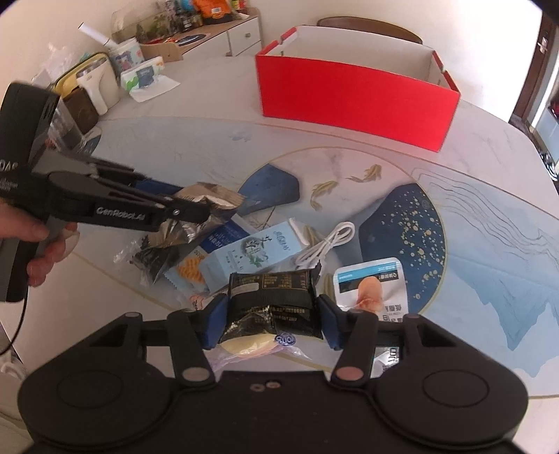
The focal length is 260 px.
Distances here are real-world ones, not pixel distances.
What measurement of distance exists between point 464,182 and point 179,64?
2.477 feet

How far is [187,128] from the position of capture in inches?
15.33

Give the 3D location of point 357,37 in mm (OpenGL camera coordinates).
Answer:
(158, 381, -365)

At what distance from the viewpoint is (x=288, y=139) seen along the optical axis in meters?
0.35

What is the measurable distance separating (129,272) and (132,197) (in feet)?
0.46

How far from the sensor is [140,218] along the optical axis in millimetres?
154

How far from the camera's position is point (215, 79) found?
48.8 cm

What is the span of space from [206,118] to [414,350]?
17.29 inches

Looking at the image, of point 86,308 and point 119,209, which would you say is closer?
point 119,209

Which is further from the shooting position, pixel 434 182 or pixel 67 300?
pixel 434 182

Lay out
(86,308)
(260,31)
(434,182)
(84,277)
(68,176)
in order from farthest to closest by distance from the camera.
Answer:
(260,31), (434,182), (84,277), (86,308), (68,176)

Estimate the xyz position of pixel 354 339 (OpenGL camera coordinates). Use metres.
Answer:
(0.025, -0.032, -0.074)

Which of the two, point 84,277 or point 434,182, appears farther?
point 434,182

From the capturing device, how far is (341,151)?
326 millimetres

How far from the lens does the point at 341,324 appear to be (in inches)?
3.78

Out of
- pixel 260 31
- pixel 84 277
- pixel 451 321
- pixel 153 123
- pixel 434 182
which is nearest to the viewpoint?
pixel 451 321

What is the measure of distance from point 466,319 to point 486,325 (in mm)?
29

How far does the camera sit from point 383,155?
1.040ft

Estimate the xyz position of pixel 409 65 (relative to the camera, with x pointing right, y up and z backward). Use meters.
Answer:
(0.261, 0.335, -0.370)

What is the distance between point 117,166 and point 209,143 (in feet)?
0.57

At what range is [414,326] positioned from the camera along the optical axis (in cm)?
7.7

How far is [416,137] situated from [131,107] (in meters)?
0.58

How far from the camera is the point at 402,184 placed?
0.946 feet
